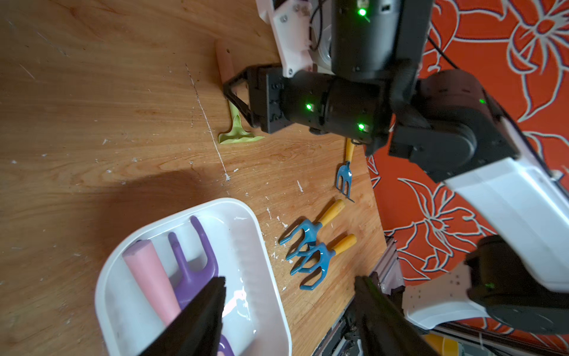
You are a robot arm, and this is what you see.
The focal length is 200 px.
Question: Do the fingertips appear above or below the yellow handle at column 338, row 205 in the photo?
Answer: The fingertips appear below the yellow handle at column 338, row 205 in the photo.

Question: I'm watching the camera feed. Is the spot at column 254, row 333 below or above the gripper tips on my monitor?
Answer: In the frame, the spot at column 254, row 333 is below the gripper tips.

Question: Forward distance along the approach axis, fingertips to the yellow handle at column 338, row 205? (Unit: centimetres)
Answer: 34.8 centimetres forward.

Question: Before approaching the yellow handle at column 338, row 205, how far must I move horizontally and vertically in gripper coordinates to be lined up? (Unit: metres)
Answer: Move 0.128 metres right and 0.207 metres down.

